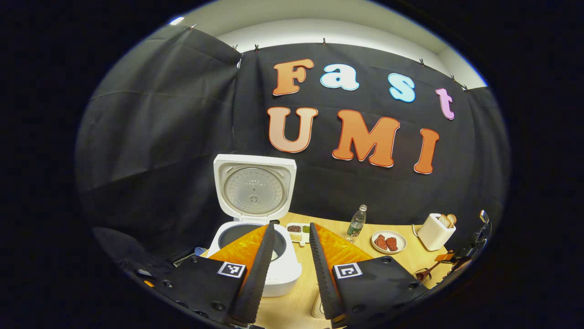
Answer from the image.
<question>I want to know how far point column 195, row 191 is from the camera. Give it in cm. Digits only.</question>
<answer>74.1</answer>
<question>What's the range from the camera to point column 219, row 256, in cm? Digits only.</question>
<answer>7.7</answer>
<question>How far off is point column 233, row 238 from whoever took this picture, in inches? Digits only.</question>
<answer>16.0</answer>
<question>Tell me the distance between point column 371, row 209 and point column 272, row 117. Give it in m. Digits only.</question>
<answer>0.885</answer>
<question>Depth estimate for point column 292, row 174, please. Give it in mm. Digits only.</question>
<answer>413</answer>
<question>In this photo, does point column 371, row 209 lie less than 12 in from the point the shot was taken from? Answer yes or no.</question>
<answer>no</answer>
